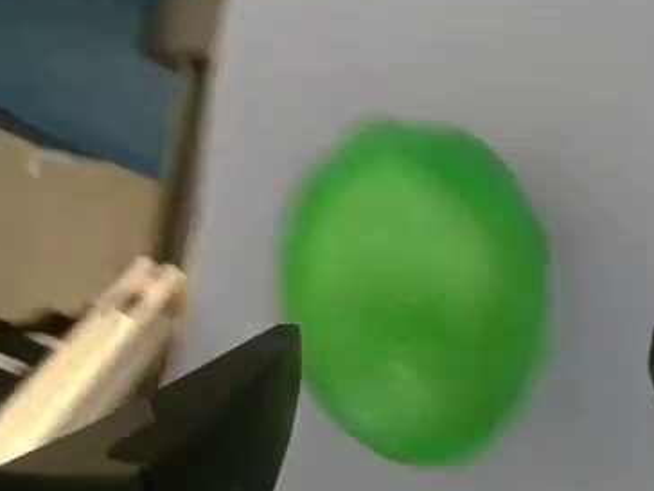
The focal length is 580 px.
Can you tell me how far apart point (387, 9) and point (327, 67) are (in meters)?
0.029

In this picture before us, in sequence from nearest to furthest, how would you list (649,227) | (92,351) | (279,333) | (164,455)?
(164,455)
(279,333)
(649,227)
(92,351)

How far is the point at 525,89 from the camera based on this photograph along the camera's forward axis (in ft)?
0.581

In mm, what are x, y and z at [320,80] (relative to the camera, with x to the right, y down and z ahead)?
(-1, -59, 212)

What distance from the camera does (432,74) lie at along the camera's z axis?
0.192 metres

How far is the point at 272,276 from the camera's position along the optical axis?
21.8cm

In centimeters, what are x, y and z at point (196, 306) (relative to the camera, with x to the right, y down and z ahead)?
(-4.9, 2.3, 23.3)

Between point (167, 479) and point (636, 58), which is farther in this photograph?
point (636, 58)

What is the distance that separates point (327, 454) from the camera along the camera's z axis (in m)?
0.206

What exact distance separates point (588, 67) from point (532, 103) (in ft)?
0.064

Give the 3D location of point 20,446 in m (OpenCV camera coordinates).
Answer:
(-0.087, 0.058, 0.183)

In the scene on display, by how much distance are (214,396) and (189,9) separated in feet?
0.719

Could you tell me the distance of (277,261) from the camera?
218 mm

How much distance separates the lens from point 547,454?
0.560 ft

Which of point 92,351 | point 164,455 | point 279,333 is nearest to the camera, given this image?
point 164,455

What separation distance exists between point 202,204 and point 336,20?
0.280ft

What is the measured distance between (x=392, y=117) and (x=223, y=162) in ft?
0.228

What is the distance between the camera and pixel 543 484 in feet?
0.561

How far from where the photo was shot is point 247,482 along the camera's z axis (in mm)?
85

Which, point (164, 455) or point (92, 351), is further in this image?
point (92, 351)

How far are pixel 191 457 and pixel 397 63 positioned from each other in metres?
0.160

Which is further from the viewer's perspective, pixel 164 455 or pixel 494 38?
pixel 494 38

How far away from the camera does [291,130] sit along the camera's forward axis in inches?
8.51
